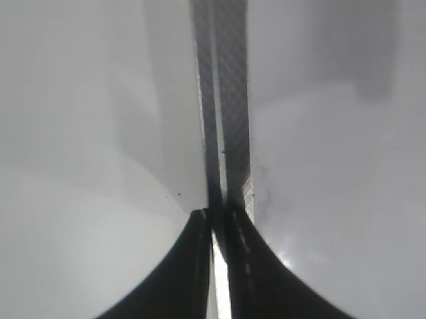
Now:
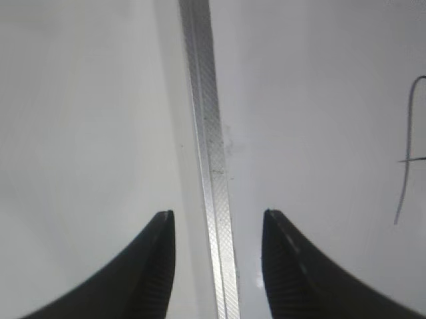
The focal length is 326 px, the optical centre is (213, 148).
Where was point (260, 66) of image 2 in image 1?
[330, 43]
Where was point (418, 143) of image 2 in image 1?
out of view
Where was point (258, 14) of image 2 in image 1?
out of view
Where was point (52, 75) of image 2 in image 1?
out of view
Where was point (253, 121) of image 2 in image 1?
[306, 146]
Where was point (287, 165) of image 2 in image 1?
[359, 223]
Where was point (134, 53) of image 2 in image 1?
[86, 9]
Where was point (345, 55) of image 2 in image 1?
out of view
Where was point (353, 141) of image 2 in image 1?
out of view
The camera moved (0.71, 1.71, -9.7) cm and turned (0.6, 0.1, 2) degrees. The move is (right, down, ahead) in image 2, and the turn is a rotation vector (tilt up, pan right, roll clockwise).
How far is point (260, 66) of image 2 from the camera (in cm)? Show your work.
Match in image 1: (330, 43)
Lens distortion: small
Without the rotation = (330, 43) rotated by (-0.6, -0.1, -2) degrees = (325, 43)
Shift in x = 325 - 260 = 65 px
Pixels from centre = 325 - 213 = 112 px
Depth = (focal length · move right - pixels from centre · move ahead) / shift = (326 · 0.71 - 112 · (-9.7)) / 65 = (231.46 - (-1086.4)) / 65 = 1317.86 / 65 = 20.3 cm
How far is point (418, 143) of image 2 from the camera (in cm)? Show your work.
Match in image 1: out of view, so can't triangulate
Depth by eye ≈ 22.5 cm
